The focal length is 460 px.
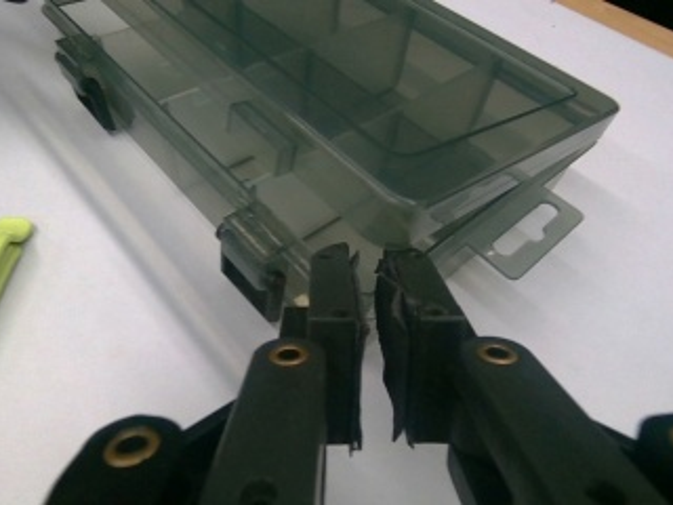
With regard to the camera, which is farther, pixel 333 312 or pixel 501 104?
pixel 501 104

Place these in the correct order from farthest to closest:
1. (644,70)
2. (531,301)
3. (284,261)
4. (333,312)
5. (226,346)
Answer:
(644,70), (531,301), (226,346), (284,261), (333,312)

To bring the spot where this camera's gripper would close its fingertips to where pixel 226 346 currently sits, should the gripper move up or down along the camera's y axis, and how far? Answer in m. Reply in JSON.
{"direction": "down", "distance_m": 0.021}

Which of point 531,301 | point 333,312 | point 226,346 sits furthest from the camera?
point 531,301

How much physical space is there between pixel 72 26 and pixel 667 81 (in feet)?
1.052

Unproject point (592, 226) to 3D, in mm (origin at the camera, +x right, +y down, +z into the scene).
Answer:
(109, -11, 196)

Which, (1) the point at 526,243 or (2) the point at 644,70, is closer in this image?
(1) the point at 526,243

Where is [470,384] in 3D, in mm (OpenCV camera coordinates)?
(20, 20, 68)

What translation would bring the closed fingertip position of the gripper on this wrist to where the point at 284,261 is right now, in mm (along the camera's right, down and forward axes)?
(-20, -6, 8)

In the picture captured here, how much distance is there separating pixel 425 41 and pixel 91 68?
0.466ft

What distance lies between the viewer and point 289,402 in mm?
61

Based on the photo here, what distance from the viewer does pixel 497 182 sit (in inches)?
5.40

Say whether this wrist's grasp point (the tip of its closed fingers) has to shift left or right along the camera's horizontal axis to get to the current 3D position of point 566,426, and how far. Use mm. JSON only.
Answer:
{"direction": "right", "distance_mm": 22}

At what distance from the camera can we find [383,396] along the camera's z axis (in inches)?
5.51

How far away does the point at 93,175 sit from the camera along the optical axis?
0.598ft

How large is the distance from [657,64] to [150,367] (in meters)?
0.339

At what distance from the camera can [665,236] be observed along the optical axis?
197 millimetres

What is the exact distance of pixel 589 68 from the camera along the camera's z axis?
278mm

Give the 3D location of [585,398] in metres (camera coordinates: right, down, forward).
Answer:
(0.080, 0.047, 0.147)

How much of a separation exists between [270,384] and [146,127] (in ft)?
0.461

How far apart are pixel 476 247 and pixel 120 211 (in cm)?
13.0

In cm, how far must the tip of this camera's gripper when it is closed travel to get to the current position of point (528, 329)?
8.0

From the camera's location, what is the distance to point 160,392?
133mm

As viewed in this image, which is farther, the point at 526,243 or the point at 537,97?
the point at 537,97

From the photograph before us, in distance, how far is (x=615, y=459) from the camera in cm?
5.2

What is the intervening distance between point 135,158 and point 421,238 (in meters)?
0.136

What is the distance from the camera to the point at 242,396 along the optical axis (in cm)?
6.2
